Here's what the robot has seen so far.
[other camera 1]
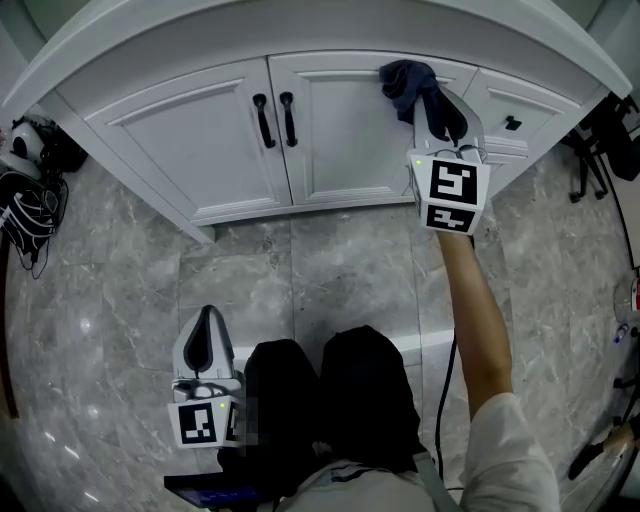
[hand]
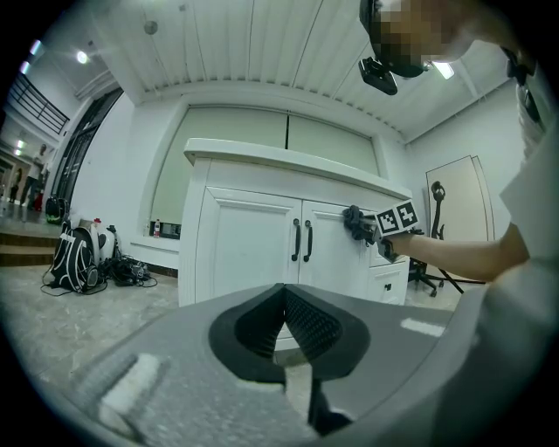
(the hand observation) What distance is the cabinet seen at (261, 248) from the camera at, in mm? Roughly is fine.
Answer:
352
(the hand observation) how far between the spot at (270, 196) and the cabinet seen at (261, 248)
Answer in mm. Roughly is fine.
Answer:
147
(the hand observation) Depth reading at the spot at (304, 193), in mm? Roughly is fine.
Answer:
401
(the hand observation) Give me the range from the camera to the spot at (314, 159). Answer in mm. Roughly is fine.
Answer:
387
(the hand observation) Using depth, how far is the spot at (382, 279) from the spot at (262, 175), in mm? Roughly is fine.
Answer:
614
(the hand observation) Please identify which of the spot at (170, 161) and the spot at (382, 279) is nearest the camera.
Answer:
spot at (382, 279)
